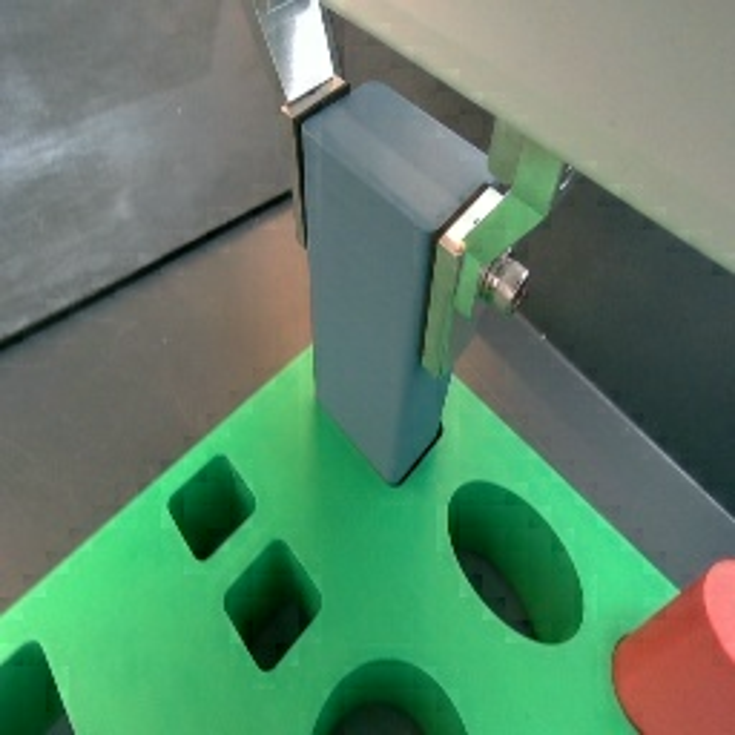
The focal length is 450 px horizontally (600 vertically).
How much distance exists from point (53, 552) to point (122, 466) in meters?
0.042

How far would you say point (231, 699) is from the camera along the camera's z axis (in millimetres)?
143

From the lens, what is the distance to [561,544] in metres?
0.174

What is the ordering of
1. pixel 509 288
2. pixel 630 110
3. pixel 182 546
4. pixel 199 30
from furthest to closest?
pixel 199 30 > pixel 182 546 > pixel 509 288 > pixel 630 110

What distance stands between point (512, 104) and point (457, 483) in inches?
5.11

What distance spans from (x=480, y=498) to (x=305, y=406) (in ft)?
0.269

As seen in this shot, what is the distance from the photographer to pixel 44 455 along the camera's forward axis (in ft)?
0.784

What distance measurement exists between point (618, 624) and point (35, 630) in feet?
0.665

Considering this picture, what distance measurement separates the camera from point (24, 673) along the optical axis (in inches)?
6.07

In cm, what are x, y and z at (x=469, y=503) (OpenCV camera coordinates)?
(4.8, 4.5, 19.5)

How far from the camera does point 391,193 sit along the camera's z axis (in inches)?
4.39

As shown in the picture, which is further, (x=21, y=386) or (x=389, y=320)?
(x=21, y=386)

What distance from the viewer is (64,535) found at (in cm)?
21.8

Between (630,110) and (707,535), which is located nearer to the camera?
(630,110)

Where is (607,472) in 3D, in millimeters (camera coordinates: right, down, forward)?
(138, 44, 247)

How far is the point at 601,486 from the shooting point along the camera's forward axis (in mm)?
243

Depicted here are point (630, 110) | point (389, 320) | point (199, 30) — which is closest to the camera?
point (630, 110)

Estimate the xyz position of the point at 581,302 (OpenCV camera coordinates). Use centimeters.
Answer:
(13.6, -3.0, 27.4)

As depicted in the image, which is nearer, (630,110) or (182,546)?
(630,110)

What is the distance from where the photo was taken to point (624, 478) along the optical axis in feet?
0.807

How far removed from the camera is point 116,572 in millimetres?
161

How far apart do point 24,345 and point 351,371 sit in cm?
23.5

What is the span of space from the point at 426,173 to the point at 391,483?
98 millimetres
